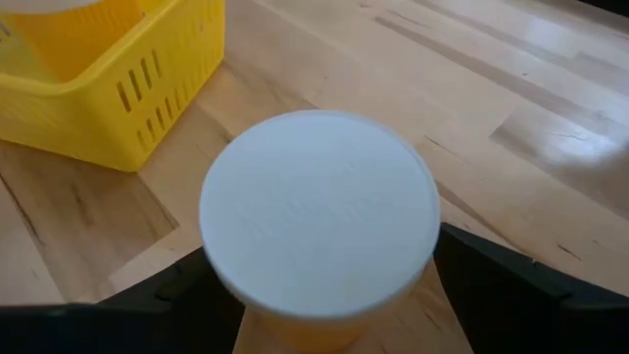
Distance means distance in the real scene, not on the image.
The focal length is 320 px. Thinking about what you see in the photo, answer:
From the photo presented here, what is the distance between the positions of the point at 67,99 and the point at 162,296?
7.2 centimetres

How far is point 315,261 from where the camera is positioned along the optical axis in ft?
0.204

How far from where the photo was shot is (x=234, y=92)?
0.583 feet

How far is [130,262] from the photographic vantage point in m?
0.122

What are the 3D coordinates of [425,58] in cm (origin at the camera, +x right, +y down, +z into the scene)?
(6.9, -7.4, 19.9)

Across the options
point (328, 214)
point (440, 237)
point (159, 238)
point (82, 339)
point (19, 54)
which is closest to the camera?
point (82, 339)

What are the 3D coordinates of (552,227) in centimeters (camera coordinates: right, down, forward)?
(10.0, 2.1, 13.2)

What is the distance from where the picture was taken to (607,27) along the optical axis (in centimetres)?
22.2

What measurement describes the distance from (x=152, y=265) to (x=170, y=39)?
0.284 ft

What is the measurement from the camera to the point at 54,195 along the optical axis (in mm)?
138

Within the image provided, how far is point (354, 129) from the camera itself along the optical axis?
0.268 feet

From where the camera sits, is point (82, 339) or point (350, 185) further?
point (350, 185)

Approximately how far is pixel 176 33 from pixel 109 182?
0.070 meters

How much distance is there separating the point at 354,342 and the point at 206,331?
0.054m

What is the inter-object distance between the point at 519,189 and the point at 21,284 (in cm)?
20.2

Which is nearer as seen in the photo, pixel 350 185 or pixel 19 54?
pixel 350 185

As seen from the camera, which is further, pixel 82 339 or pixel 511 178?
pixel 511 178

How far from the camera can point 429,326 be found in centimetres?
10.9

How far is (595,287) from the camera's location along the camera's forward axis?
0.062 meters

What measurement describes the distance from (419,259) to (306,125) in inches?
1.64

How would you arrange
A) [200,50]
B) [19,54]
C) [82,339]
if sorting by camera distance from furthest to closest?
[19,54], [200,50], [82,339]

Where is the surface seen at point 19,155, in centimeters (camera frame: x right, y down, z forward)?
(-13.6, -1.0, 14.9)

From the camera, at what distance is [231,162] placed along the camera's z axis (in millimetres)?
75
